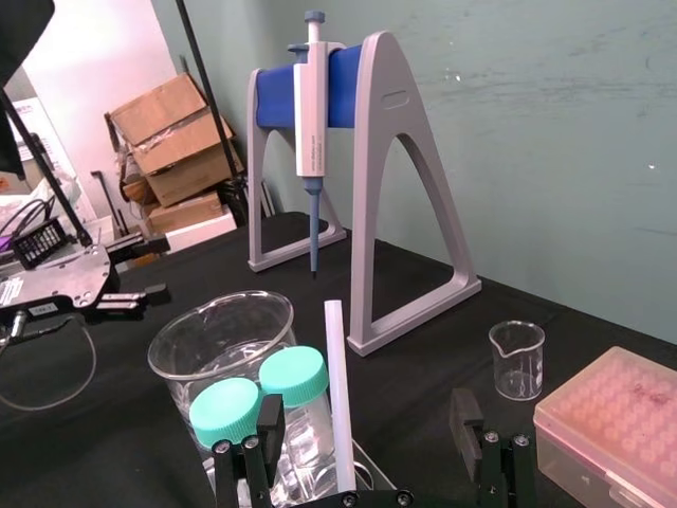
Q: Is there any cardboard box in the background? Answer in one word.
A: Yes
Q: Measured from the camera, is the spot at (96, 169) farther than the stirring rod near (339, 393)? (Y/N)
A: Y
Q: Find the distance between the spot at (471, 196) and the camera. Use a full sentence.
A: Seen from the camera, the spot at (471, 196) lies at a depth of 821 mm.
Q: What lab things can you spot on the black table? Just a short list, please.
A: Pipette on a stand, beakers, capped containers, white rod, pink-topped box
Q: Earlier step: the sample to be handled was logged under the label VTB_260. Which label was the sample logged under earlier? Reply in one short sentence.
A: The sample was logged under the label VTB_260.
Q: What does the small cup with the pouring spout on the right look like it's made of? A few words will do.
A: Clear glass or plastic
